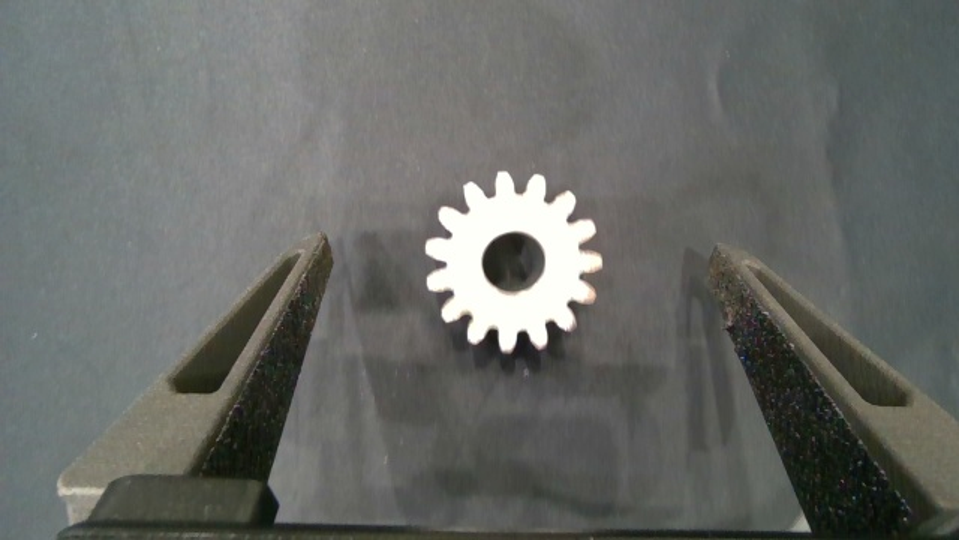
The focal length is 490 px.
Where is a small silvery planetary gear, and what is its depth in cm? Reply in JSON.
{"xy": [511, 254], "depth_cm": 14.0}
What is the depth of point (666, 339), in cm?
14.3
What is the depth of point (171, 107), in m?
0.136
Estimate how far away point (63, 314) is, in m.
0.138
